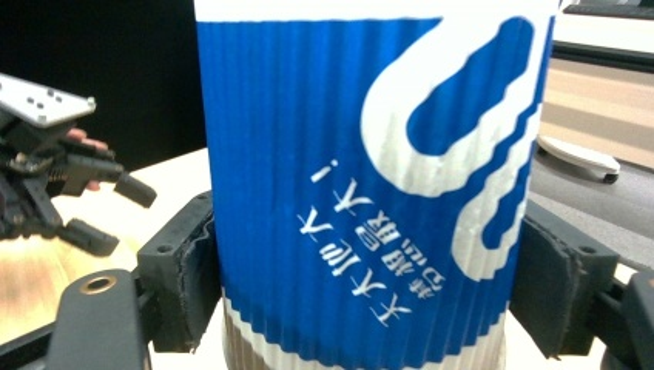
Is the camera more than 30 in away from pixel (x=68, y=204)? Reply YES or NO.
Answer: NO.
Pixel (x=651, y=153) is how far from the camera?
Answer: 44.2 in.
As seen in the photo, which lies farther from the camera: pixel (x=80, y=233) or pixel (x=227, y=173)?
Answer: Pixel (x=80, y=233).
